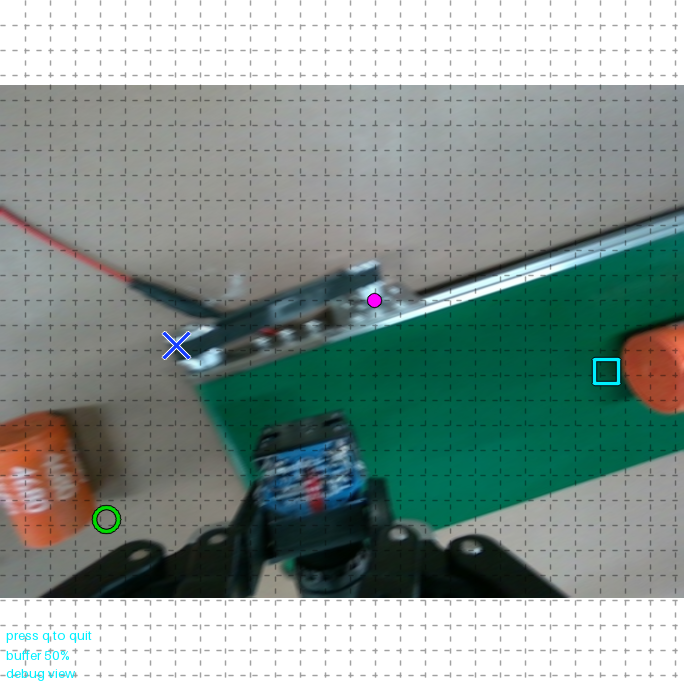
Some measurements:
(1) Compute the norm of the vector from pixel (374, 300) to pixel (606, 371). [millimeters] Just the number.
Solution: 145
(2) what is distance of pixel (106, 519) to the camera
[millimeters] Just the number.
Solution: 326
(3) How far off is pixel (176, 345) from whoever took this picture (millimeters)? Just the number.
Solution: 218
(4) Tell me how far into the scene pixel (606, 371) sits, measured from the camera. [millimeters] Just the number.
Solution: 246
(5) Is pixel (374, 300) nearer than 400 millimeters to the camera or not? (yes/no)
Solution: yes
